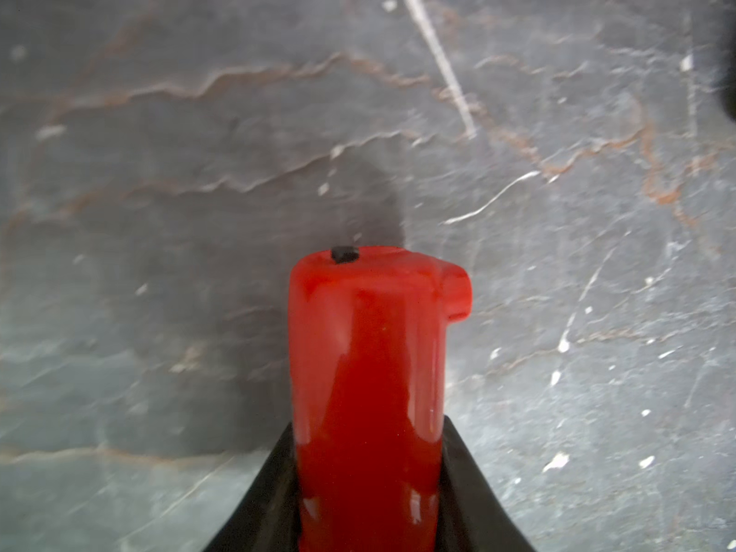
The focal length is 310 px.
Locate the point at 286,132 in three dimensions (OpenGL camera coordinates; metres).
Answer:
(-0.020, 0.033, -0.075)

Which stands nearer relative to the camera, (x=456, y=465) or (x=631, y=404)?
(x=456, y=465)

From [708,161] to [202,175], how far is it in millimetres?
161

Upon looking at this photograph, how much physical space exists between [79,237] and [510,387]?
13.3cm

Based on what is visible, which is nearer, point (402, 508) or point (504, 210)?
point (402, 508)

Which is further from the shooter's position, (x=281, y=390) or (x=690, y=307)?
(x=690, y=307)

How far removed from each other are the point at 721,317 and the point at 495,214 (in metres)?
0.12

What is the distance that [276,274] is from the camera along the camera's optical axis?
84 millimetres

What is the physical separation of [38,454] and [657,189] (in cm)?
19.9

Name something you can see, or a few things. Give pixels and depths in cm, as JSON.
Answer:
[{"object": "small red plastic flashlight", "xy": [367, 344], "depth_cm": 6.1}]

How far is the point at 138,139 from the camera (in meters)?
0.07

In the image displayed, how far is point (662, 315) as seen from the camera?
119mm

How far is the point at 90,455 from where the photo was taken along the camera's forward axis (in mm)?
86

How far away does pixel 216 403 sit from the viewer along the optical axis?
9.0cm

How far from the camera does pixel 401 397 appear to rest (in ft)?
0.21

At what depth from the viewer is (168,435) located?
0.293ft

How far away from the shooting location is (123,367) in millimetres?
82

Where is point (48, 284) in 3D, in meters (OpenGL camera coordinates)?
(-0.075, -0.002, -0.073)
